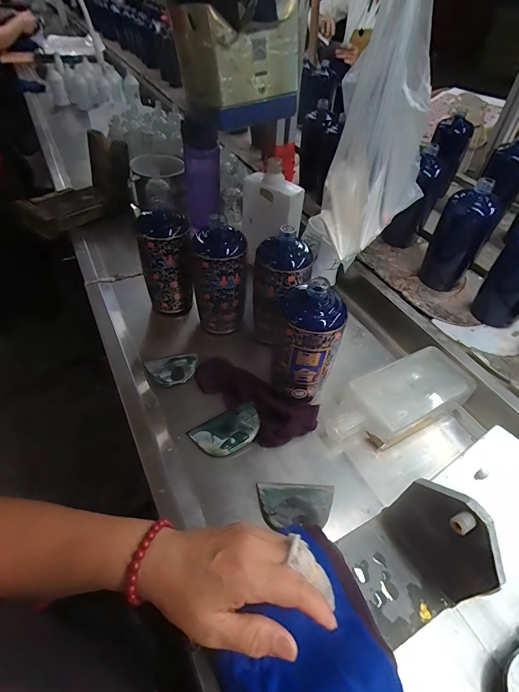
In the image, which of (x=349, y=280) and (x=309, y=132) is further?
(x=309, y=132)

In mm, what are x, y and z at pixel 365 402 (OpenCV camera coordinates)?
(145, 77, 488)

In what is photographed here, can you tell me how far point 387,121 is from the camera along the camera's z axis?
1.370 feet

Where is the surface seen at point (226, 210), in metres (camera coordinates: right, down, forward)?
(-0.075, -0.312, 0.816)

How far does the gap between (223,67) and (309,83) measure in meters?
0.83

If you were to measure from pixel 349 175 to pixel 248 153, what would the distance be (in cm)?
77.9

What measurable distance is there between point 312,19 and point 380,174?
1634 mm

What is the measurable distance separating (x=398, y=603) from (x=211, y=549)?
0.22 metres

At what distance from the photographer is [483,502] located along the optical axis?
1.292 feet

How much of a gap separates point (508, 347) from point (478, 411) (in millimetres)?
143

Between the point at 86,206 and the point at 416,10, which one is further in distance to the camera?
the point at 86,206

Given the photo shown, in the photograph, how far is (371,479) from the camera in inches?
17.99

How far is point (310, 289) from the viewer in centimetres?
41.5

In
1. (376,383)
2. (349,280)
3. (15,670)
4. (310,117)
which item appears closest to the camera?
(15,670)

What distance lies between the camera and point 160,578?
0.26 meters

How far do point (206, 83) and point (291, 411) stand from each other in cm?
47.1

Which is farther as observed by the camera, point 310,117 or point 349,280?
point 310,117

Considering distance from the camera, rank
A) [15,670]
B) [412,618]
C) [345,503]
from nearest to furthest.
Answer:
[15,670] < [412,618] < [345,503]

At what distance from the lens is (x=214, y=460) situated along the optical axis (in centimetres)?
45.0

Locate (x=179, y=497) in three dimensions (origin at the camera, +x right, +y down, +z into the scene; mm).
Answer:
(-92, 175, 412)

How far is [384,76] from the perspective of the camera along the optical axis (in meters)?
0.39

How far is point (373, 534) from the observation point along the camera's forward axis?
1.280 feet

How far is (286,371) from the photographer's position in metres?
0.46
